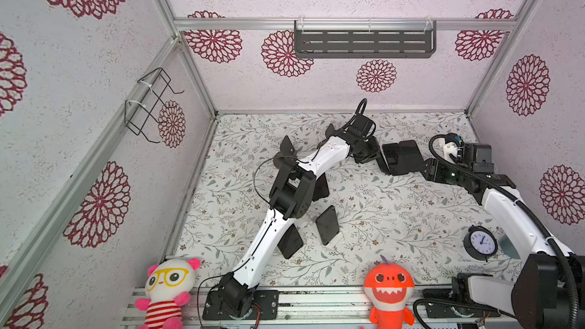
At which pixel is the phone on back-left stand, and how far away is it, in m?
(406, 153), 1.118 m
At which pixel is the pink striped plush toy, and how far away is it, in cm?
(168, 284), 72.2 cm
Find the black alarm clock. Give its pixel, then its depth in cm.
(478, 242), 84.0 cm
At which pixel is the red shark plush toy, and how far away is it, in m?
(389, 288), 0.704 m
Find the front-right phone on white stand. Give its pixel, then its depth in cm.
(328, 226), 92.4 cm
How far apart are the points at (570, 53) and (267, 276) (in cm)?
107.4
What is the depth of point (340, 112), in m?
1.25
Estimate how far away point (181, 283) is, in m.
0.73
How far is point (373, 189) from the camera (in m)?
1.00
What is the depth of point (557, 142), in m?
0.82
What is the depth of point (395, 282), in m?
0.71
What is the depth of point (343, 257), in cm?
83.9
